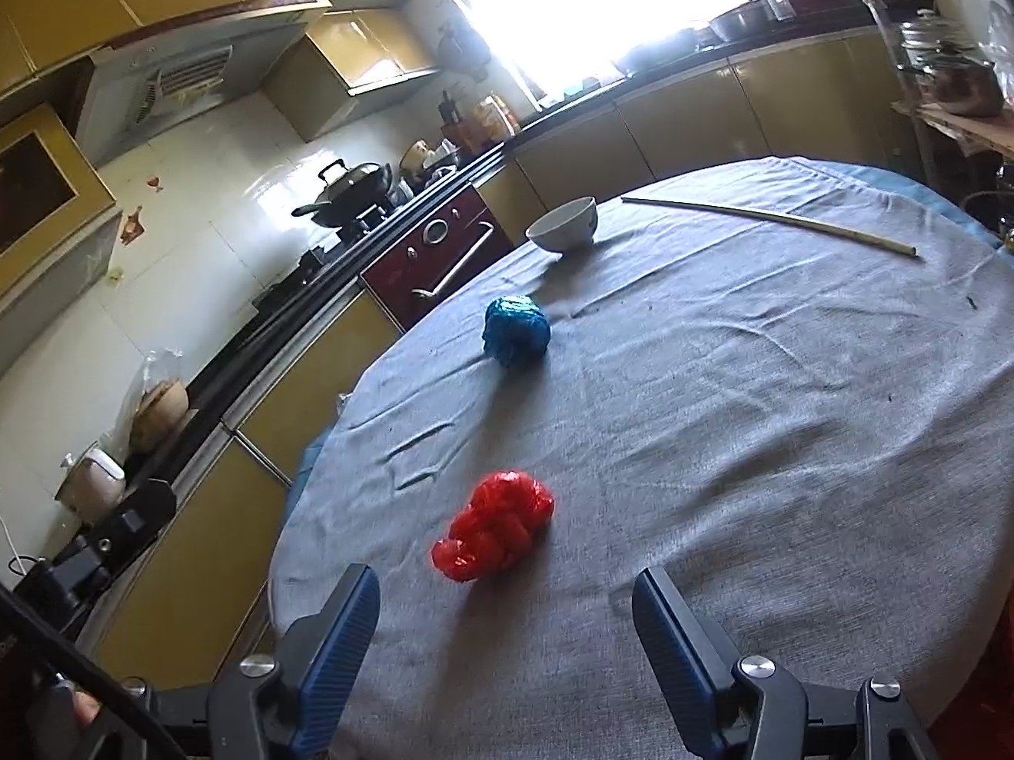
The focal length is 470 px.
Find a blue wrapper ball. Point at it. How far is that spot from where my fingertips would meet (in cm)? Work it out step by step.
Where the fingertips would meet: pixel (504, 577), depth ≈ 12.9 cm
Blue wrapper ball: pixel (516, 333), depth ≈ 44.6 cm
Forward = object depth - fingertip depth = 44.6 - 12.9 = 31.7 cm
Right of the fingertips ≈ 1.4 cm
Down from the fingertips ≈ -14.7 cm
Straight-line distance = √(forward² + right² + down²) = √(31.7² + 1.4² + (-14.7)²) = 35.0 cm
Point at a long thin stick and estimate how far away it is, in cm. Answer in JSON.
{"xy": [648, 200], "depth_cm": 65.3}
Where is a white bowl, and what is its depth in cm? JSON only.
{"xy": [567, 229], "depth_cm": 60.5}
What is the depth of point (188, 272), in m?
1.09
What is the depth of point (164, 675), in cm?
50.8
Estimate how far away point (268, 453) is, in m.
0.72
